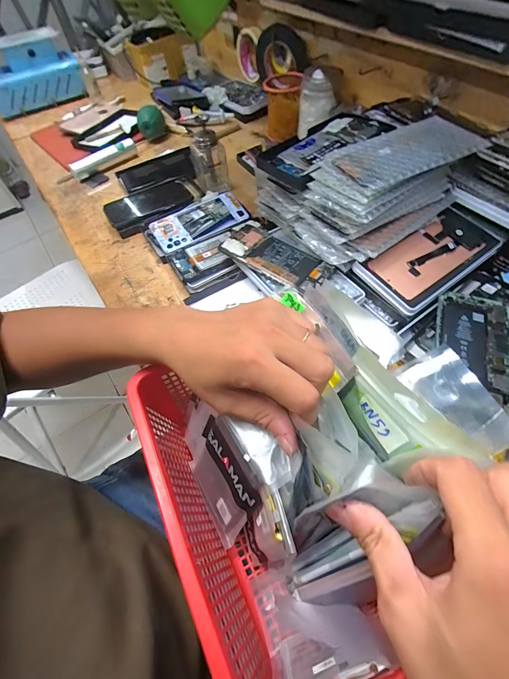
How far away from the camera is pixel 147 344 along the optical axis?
25.1cm

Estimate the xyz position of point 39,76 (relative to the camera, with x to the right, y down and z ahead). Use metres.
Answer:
(-0.467, -0.570, 0.670)

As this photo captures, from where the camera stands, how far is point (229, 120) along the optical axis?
28.17 inches

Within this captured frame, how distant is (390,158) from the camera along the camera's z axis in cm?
35.3

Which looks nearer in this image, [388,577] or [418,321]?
[388,577]

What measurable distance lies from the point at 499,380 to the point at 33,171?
87.5 centimetres

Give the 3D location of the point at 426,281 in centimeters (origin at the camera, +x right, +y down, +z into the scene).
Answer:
(21.4, -7.2, 38.4)

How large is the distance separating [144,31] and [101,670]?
1090 mm

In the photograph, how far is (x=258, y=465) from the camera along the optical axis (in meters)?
0.226

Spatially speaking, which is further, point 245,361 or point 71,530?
point 71,530

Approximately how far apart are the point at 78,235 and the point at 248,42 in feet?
1.790

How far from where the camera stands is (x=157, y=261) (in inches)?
19.60

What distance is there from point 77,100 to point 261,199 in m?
0.673

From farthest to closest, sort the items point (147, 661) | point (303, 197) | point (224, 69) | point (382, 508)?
point (224, 69)
point (303, 197)
point (147, 661)
point (382, 508)

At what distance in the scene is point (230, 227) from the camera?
20.29 inches

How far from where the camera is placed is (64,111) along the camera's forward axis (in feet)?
2.501

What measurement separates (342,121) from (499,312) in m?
0.338

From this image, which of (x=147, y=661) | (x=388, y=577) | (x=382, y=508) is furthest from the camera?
(x=147, y=661)

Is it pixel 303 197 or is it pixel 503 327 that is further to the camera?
pixel 303 197

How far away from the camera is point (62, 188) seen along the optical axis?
61.4 cm

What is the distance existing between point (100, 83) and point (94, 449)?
107.8cm

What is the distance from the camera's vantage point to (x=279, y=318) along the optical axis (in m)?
0.228

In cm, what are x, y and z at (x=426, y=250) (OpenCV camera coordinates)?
(22.8, -11.8, 40.9)
